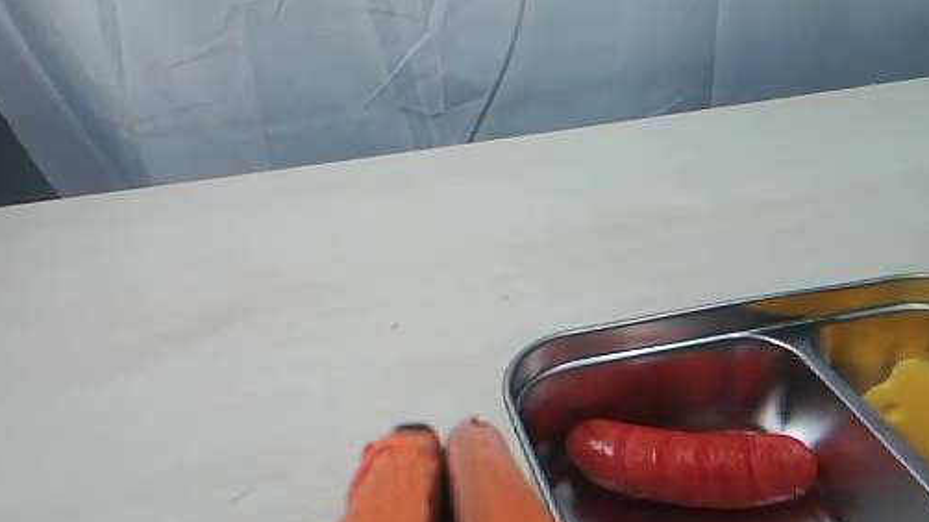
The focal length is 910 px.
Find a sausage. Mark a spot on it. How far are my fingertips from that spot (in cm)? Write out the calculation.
Where the fingertips would meet: at (444, 494), depth ≈ 12.0 cm
Sausage: at (704, 469), depth ≈ 34.8 cm
Forward = object depth − fingertip depth = 34.8 − 12.0 = 22.8 cm
Right of the fingertips ≈ 10.2 cm
Down from the fingertips ≈ 5.1 cm
Distance = √(forward² + right² + down²) = √(22.8² + 10.2² + 5.1²) = 25.5 cm
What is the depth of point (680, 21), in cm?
77.0
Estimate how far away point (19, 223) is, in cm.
62.2
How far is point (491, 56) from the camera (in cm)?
75.4
